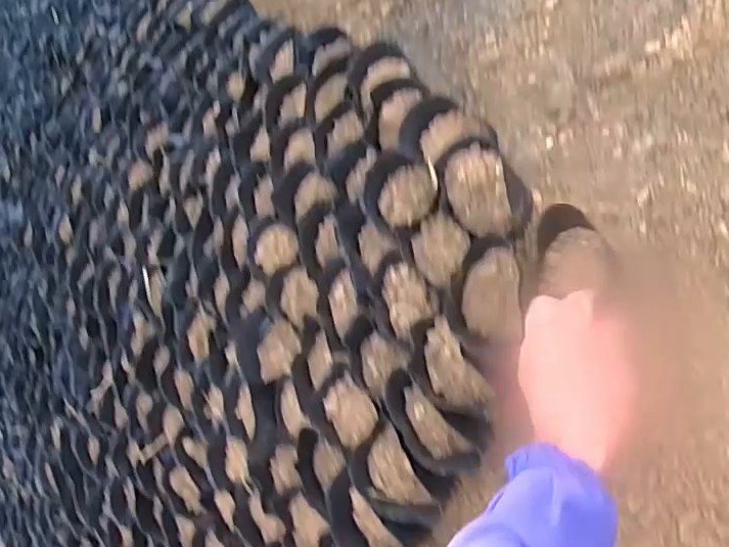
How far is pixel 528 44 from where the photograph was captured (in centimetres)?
60.6

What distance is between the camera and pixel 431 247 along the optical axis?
54.6cm

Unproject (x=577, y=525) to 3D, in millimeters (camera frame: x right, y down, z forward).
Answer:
(108, 133, 299)

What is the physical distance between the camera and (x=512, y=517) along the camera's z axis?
1.041ft

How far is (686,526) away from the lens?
1.348 ft

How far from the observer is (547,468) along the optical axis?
1.076 ft

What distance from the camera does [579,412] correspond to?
371mm

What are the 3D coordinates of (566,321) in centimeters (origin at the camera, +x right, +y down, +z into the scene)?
(13.1, 3.1, 39.3)

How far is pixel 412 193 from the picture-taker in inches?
21.99

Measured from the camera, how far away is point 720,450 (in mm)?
408

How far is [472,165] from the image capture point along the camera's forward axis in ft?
1.75

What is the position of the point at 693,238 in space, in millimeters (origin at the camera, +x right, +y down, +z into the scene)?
(255, -34, 450)
